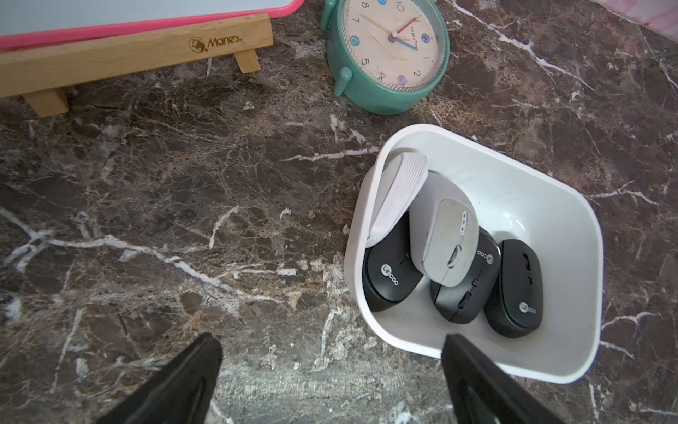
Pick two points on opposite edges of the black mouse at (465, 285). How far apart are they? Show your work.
Physical size ≈ 8.6 cm
Edge pixels: (440, 313), (499, 248)
Size in the image = √((499 - 440)² + (313 - 248)²) = 88 px
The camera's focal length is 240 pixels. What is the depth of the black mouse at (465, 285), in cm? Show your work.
Distance = focal length × physical size / size in the image = 240 × 8.6 / 88 = 23.5 cm
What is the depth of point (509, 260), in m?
0.253
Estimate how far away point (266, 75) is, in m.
0.233
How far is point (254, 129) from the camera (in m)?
0.224
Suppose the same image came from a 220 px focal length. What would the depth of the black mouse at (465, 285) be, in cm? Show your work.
Distance = focal length × physical size / size in the image = 220 × 8.6 / 88 = 21.5 cm
